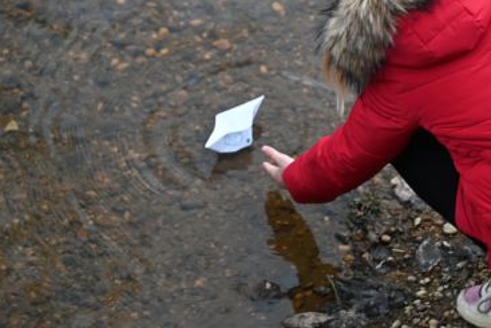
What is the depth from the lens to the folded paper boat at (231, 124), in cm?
370.7
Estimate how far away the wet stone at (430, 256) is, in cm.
339.1
